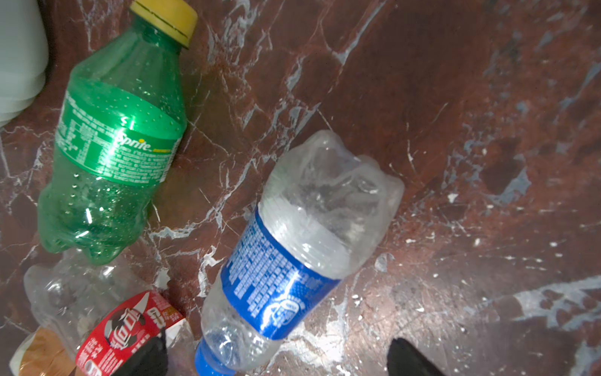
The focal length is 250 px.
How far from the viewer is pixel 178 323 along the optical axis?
0.178 m

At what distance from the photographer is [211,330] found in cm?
12.7

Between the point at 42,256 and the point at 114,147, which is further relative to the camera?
the point at 42,256

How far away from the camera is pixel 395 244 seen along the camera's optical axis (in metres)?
0.150

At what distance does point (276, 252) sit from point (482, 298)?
0.377 feet

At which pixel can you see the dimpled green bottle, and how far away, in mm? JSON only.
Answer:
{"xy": [112, 144], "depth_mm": 124}

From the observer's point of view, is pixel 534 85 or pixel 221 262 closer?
pixel 534 85

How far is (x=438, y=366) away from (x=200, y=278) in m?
0.163

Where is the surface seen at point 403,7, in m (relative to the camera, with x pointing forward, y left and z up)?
(0.138, -0.050, 0.083)

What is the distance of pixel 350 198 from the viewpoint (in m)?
0.100

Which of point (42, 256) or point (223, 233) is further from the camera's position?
point (42, 256)

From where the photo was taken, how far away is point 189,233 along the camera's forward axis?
7.23 inches

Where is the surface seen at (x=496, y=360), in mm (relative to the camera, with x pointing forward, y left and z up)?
(144, -104, -87)

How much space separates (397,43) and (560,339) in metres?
0.159

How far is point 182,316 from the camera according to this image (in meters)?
0.188

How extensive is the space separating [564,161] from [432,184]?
52mm

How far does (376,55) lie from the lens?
0.469ft

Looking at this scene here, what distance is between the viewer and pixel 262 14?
15.4 cm
